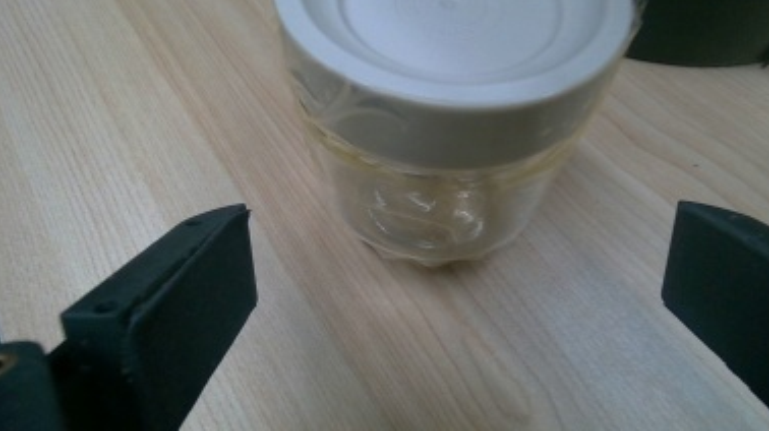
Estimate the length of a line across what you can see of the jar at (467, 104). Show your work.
True size ≈ 6.4 cm
Edges: (302, 104), (597, 104)
Size in the image = 597 - 302 = 295 px
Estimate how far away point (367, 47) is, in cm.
9.1
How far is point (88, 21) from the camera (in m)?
0.211
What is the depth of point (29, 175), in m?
0.167
